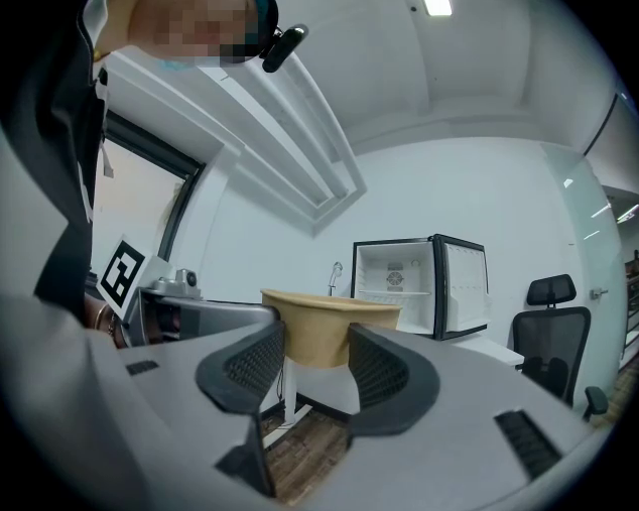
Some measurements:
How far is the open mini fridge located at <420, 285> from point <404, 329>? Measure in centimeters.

27.0 cm

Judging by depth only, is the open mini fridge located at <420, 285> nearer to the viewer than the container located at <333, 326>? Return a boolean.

false

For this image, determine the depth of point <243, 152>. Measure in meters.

0.862 m

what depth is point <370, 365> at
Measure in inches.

3.2 in

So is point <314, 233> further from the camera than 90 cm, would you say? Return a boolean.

true

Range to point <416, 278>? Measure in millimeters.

802 mm

